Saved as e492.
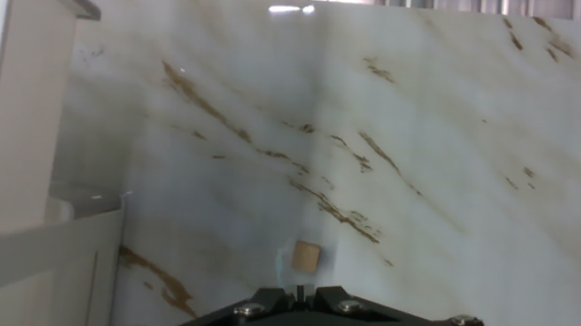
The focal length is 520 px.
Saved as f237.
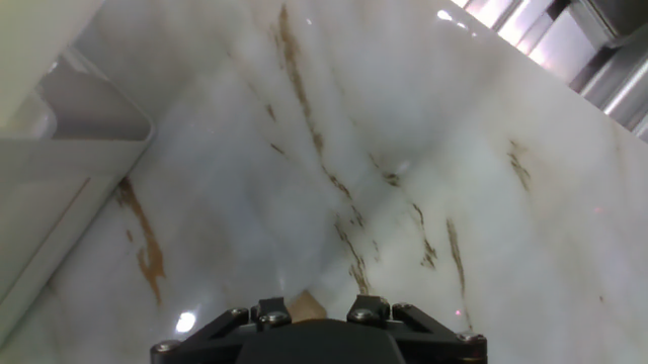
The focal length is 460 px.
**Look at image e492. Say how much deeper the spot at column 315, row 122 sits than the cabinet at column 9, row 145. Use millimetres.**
about 158 mm

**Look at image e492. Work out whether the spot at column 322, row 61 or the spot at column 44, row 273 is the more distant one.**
the spot at column 322, row 61

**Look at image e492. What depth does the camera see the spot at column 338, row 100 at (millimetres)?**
about 428 mm

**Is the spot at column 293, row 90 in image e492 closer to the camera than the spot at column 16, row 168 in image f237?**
no

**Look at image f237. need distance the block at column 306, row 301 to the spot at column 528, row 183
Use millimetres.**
about 158 mm

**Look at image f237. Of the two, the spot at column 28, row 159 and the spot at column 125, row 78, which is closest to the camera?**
the spot at column 28, row 159

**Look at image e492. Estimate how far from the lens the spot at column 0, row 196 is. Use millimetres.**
about 269 mm

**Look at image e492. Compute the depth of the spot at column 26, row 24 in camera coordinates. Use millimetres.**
about 268 mm

